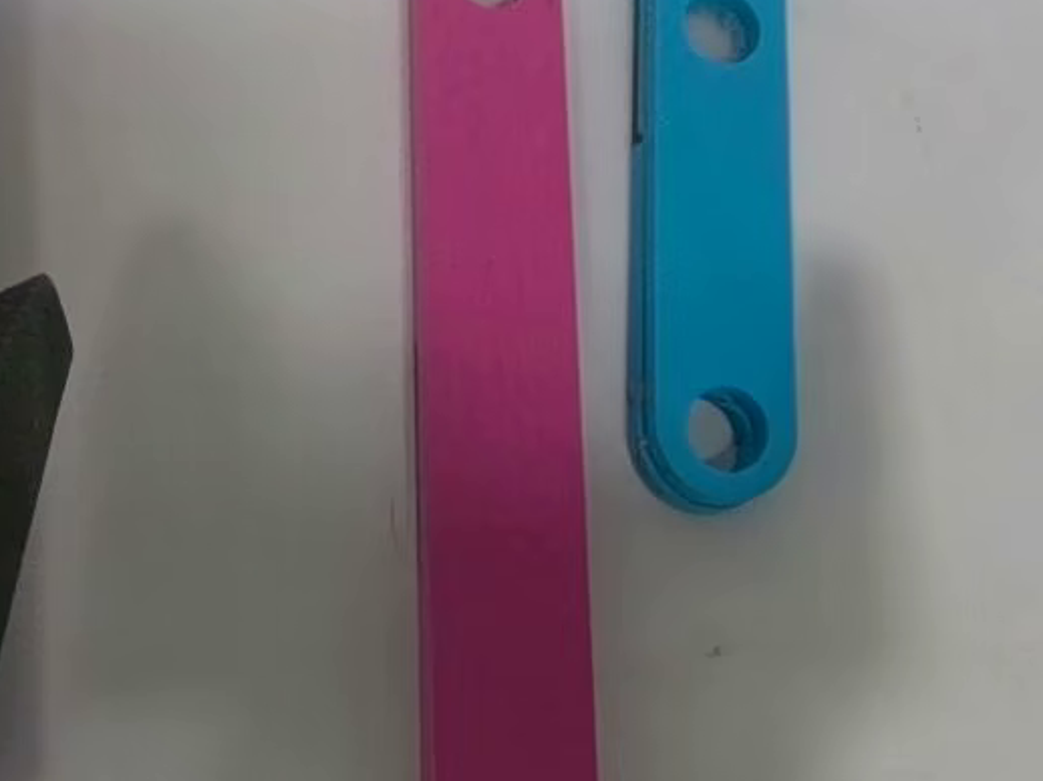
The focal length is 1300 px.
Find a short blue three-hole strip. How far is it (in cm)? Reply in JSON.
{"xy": [713, 101], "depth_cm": 15.9}
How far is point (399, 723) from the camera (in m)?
0.141
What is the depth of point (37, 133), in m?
0.146
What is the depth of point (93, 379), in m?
0.141
